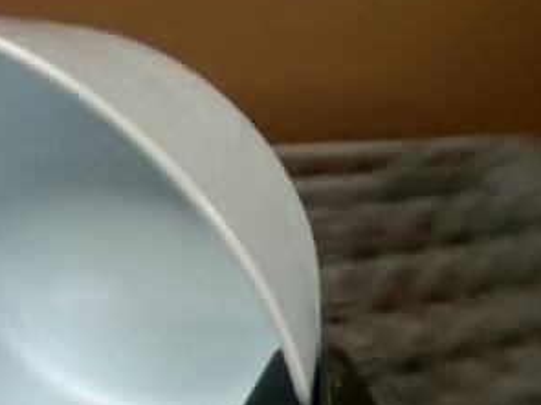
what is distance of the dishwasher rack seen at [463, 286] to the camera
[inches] That's 21.4in.
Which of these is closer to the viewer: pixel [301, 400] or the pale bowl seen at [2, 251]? Going with pixel [301, 400].
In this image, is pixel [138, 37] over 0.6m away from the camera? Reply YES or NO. NO.
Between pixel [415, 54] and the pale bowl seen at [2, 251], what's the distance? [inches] Best guess: 16.8in.
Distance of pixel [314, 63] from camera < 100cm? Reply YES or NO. YES.
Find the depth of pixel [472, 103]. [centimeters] I'd estimate 59.7cm.
